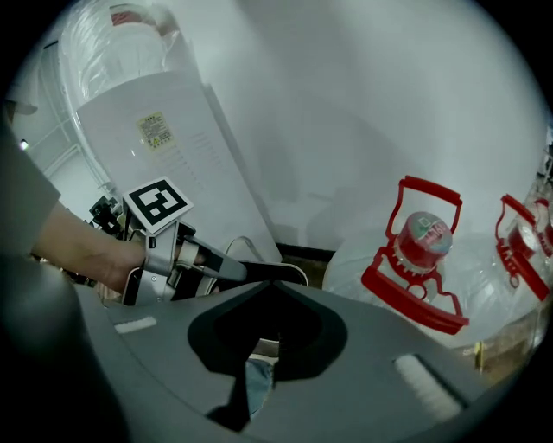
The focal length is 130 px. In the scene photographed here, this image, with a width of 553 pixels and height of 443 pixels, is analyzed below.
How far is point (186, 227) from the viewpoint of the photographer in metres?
0.141

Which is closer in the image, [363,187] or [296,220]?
[363,187]

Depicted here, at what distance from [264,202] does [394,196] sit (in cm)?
39.0

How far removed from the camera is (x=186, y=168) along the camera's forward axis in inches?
9.02

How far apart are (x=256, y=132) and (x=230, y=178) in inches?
5.35

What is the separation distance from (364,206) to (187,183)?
0.433m

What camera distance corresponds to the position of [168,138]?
181 millimetres

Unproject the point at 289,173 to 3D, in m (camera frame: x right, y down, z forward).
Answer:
(0.034, -0.127, 0.340)

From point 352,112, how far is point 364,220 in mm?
283

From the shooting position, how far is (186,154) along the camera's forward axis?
22.1cm

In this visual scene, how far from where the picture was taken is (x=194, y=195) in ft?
0.847

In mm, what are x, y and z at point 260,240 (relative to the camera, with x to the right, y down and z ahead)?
(-61, 77, 492)

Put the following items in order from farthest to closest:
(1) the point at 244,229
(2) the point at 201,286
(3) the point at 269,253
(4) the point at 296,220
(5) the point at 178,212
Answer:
(3) the point at 269,253, (4) the point at 296,220, (1) the point at 244,229, (2) the point at 201,286, (5) the point at 178,212

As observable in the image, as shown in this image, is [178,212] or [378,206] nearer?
[178,212]

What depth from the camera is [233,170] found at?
0.336 m

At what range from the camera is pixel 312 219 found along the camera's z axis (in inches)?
16.97

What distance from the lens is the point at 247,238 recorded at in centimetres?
42.8
